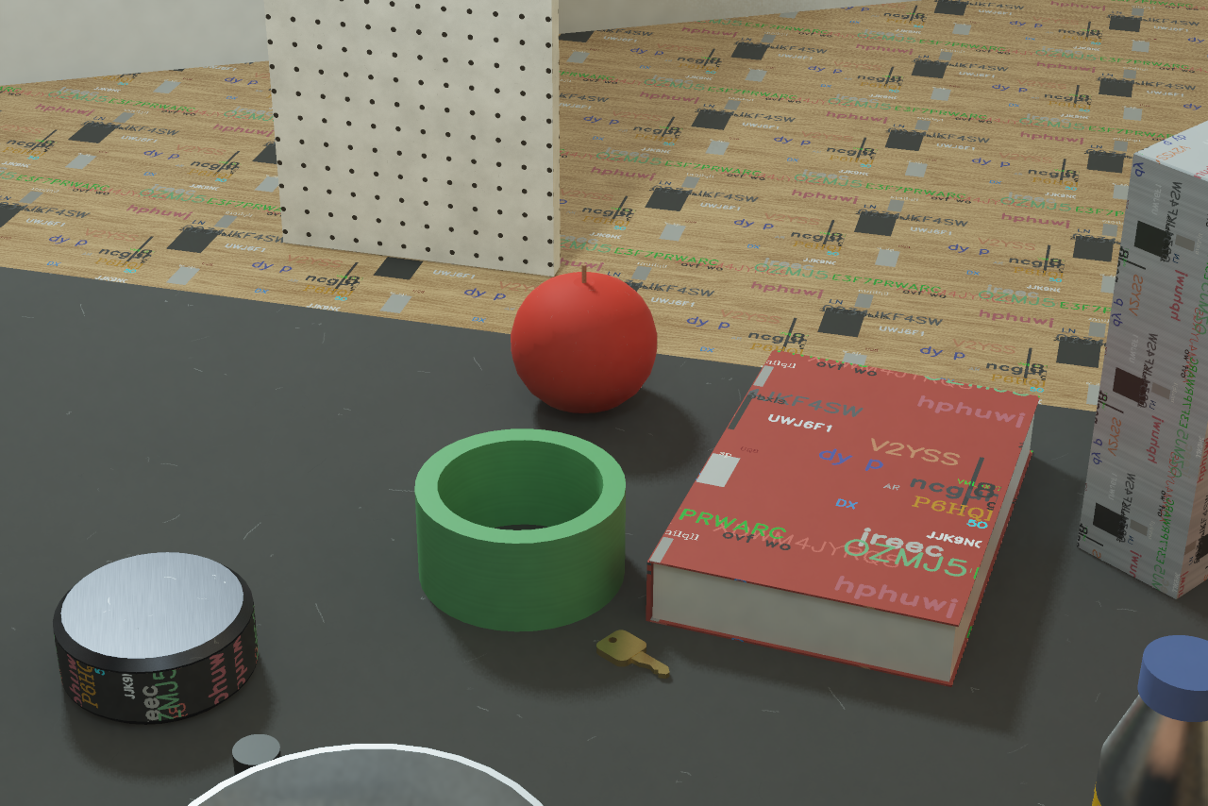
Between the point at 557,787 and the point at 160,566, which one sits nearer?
the point at 557,787

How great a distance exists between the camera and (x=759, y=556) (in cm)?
94.3

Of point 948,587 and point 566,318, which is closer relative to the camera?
point 948,587

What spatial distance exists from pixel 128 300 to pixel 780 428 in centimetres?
41.1

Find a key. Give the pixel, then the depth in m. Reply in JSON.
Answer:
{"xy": [629, 652], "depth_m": 0.931}

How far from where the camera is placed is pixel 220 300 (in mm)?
1220

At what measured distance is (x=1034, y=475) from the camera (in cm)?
106.4

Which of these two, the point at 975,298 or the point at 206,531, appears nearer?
the point at 206,531

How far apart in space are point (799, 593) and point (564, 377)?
21.0cm

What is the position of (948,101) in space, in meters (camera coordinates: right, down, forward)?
(0.622, -0.544, 3.810)

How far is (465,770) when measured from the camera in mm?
793

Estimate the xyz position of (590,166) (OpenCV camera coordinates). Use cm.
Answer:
(-2.3, -39.8, 355.8)

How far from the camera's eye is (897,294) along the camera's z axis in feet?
10.38

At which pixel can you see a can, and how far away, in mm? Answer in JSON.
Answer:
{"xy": [156, 638], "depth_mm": 886}

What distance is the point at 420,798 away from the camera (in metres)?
0.80

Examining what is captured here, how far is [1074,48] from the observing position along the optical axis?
13.249 ft

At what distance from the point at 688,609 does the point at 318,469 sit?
0.22 metres

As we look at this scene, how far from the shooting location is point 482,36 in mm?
3034
